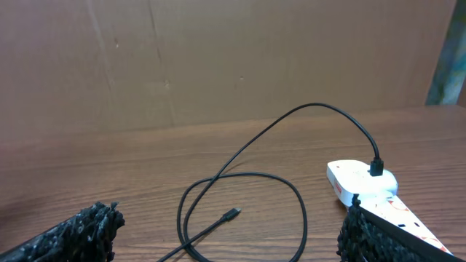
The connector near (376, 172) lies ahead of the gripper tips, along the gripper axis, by 17.3 cm.
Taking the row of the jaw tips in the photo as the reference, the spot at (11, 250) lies below it.
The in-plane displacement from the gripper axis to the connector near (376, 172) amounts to 17.9 cm right and 9.8 cm down.
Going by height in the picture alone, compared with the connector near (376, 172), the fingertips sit lower.
